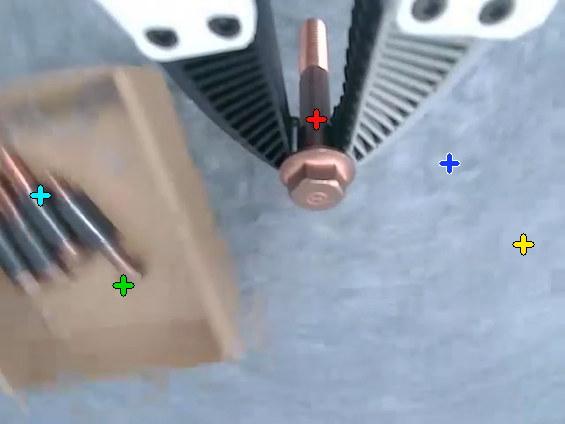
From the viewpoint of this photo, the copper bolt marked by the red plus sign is 0.123 m away.
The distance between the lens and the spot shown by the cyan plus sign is 0.244 m.
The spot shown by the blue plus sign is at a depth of 0.226 m.
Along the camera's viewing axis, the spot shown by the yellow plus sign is 0.240 m out.
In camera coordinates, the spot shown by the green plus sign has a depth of 0.275 m.
